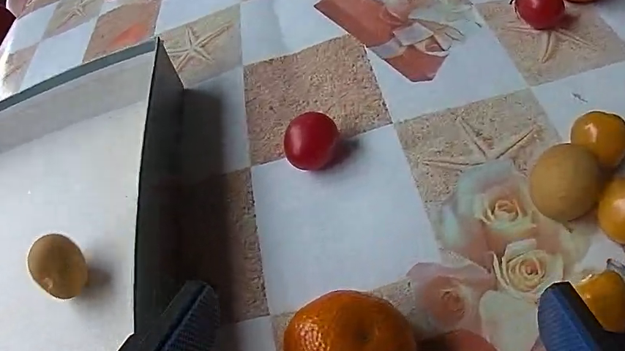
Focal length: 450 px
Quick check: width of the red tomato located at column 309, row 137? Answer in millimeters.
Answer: About 21 mm.
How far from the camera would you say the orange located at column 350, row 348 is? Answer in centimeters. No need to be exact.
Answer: Estimated at 11 cm.
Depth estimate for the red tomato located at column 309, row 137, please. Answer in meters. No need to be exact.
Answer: It's about 0.17 m away.
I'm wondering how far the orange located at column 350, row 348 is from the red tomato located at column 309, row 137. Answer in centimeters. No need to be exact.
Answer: That's roughly 9 cm.
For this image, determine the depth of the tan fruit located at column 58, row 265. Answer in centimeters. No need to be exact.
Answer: It's about 14 cm away.
